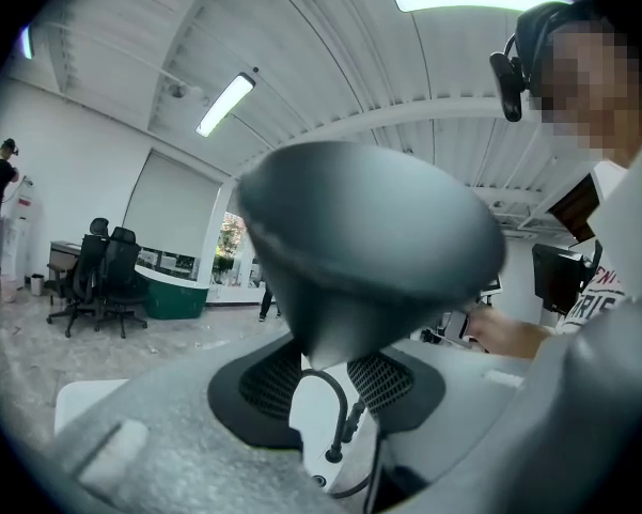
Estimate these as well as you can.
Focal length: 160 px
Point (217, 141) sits 1999 millimeters from the camera.
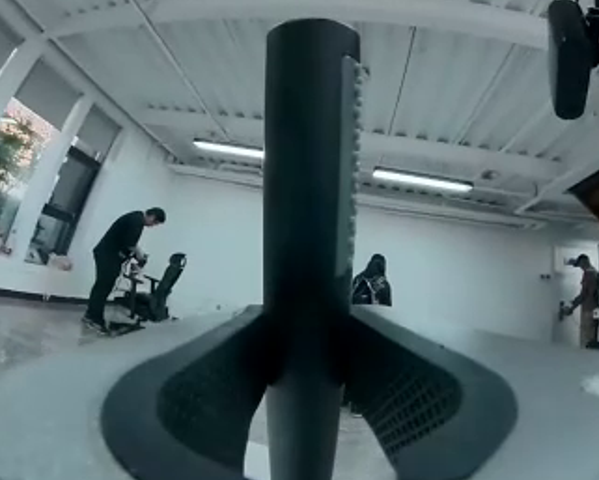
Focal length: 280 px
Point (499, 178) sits 3103 millimeters from the camera.
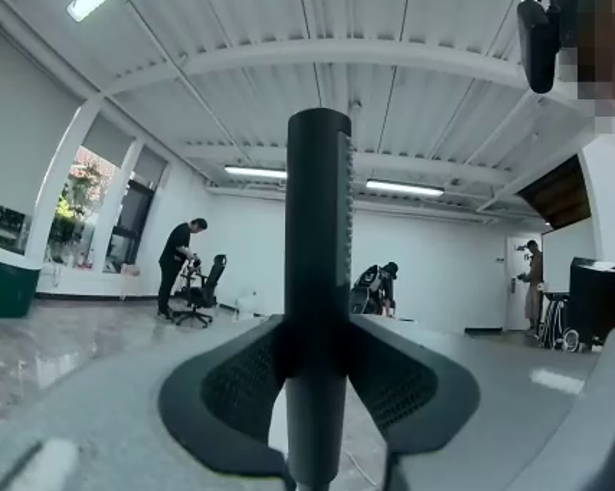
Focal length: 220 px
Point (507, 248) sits 3557 millimeters from the camera.
